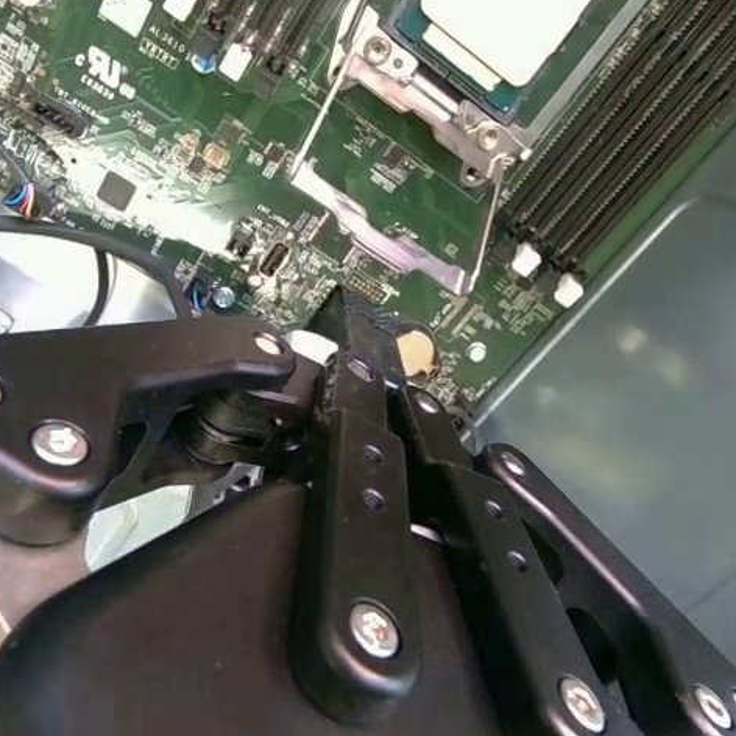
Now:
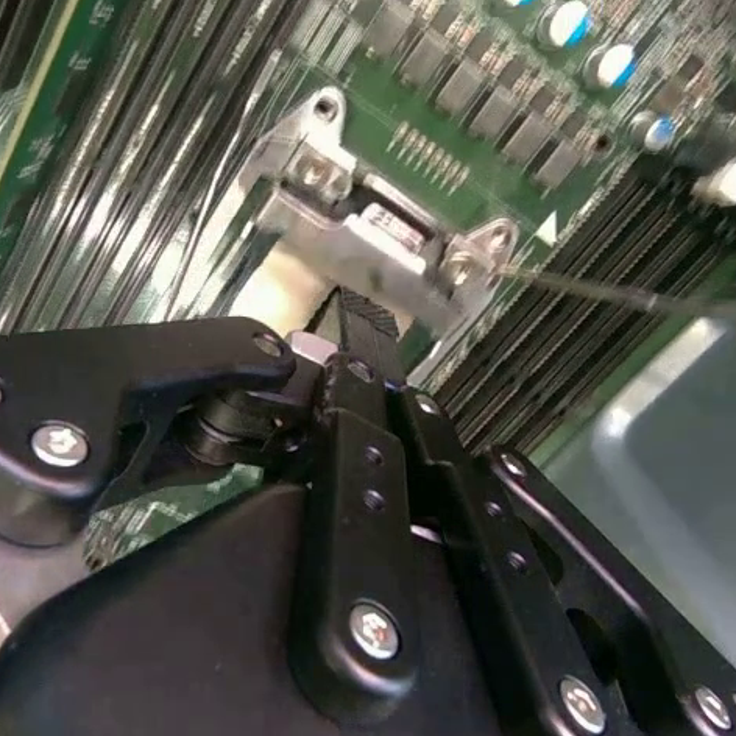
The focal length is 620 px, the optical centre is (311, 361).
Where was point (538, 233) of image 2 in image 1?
out of view
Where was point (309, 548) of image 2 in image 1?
on the gripper
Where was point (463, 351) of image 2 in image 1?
[638, 29]
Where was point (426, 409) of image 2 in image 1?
on the gripper
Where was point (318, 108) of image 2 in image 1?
out of view
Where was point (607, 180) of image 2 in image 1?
out of view
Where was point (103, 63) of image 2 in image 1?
out of view
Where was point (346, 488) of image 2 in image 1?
on the gripper
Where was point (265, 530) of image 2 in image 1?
on the gripper
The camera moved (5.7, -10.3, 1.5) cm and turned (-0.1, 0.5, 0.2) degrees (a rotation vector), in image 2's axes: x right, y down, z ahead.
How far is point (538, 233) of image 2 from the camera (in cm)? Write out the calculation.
In image 1: out of view, so can't triangulate
Depth ≈ 16.5 cm
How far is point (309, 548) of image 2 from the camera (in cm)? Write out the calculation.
In image 1: it moves with the camera, so can't triangulate
Depth ≈ 7.7 cm
